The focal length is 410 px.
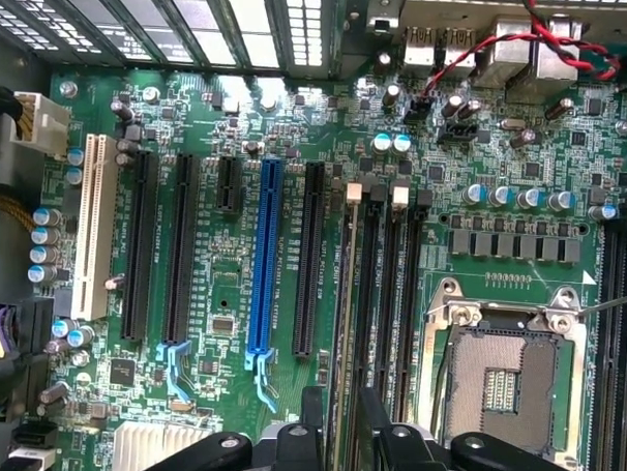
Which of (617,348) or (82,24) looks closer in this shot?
(82,24)

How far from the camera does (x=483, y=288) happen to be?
19.5 centimetres

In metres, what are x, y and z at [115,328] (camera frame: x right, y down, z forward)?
(-0.098, 0.046, 0.197)

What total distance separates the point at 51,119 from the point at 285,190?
0.365ft

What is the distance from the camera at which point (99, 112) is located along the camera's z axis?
0.661 ft

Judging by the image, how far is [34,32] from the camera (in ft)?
0.573

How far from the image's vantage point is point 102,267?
190 mm

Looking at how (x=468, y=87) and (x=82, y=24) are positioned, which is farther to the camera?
(x=468, y=87)

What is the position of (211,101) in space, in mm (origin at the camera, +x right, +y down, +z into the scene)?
(-50, -66, 202)

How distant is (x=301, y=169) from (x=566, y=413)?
173 mm

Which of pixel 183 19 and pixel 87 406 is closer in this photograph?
pixel 183 19

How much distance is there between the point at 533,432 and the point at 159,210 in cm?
20.9

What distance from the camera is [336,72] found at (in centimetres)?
19.6

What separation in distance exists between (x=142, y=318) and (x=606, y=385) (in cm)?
22.2

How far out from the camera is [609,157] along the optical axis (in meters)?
0.197

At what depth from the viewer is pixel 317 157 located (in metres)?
0.200

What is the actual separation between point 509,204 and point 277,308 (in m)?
0.123

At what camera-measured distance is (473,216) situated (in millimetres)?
196

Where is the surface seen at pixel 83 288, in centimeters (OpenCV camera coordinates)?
(-10.6, 2.4, 18.4)

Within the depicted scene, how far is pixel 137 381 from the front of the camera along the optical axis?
196 mm

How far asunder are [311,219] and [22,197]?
0.139m
